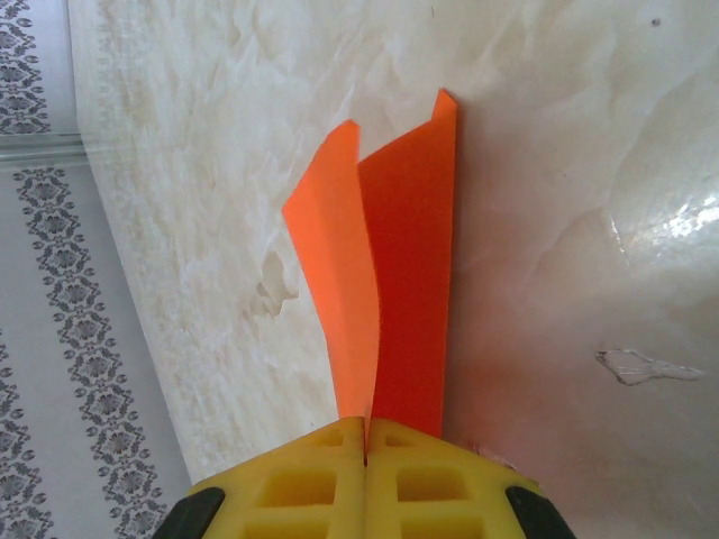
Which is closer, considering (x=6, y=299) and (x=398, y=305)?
(x=398, y=305)

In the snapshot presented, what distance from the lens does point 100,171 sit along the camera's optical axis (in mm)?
599

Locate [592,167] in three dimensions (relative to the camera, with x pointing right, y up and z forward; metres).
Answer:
(0.043, 0.020, 0.081)

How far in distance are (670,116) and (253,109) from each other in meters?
0.157

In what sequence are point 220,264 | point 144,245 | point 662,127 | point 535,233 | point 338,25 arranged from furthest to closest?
point 144,245 > point 220,264 > point 338,25 > point 535,233 > point 662,127

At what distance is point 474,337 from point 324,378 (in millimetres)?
94

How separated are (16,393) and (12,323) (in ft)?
0.325

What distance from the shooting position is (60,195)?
2.312 ft

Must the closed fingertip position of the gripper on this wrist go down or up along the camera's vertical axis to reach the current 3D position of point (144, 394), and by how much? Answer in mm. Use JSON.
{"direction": "down", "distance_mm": 150}

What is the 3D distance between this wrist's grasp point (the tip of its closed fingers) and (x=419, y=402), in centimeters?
2.5

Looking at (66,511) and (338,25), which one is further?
(66,511)

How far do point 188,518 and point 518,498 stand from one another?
0.146ft

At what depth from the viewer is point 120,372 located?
26.40 inches

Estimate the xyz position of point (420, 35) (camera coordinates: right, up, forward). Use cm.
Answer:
(1.5, 5.8, 10.6)

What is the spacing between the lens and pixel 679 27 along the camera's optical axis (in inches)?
2.60

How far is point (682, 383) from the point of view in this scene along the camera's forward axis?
0.254 feet

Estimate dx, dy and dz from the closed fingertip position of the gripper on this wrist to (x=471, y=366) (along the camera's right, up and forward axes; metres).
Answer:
(0.029, 0.010, 0.025)

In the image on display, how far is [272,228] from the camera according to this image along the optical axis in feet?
0.654

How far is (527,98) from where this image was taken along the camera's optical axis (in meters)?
0.088

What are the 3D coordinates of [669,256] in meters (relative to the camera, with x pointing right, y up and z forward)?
(0.053, 0.003, 0.075)

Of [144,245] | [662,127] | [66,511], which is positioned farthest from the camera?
[66,511]

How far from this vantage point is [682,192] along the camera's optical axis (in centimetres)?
7.1

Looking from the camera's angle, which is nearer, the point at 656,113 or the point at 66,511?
the point at 656,113

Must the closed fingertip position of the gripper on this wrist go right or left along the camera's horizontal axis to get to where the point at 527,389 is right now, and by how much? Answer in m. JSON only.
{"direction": "right", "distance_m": 0.040}

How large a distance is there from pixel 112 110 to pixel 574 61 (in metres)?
0.472

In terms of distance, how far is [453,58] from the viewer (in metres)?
0.100

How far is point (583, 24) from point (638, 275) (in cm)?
4.6
